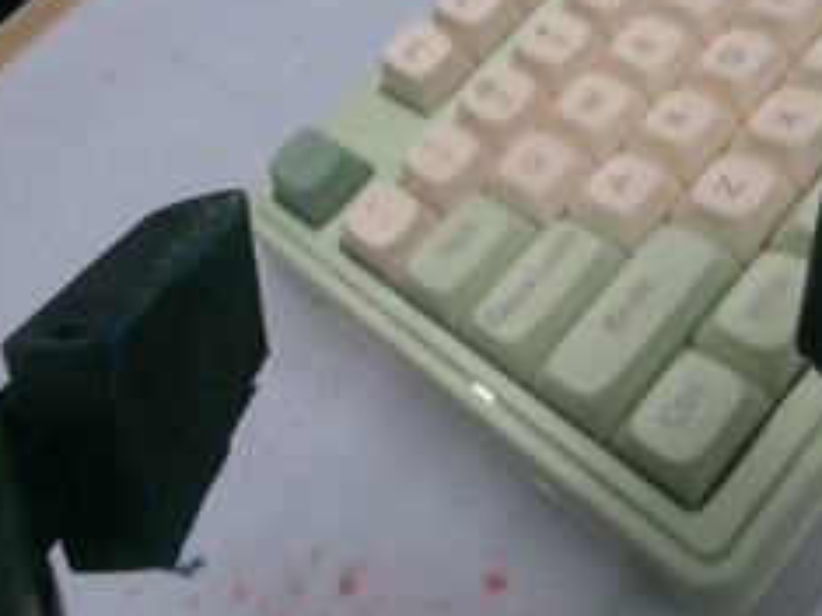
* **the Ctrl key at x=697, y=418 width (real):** 0.8 in
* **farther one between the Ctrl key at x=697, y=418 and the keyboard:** the keyboard
